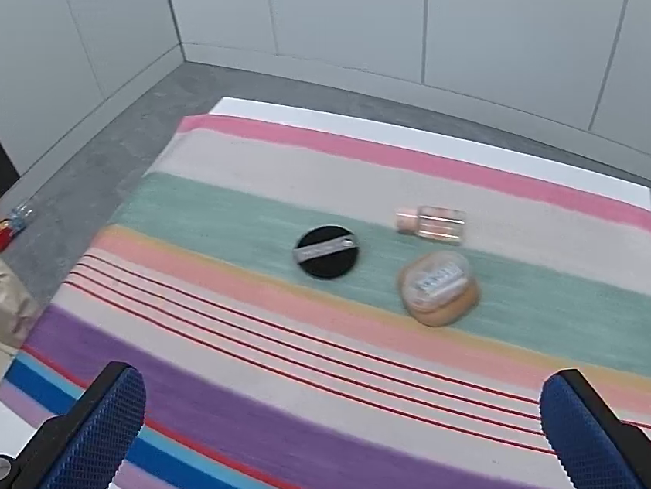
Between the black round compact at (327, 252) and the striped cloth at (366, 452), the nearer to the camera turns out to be the striped cloth.
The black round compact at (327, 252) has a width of 56 mm.
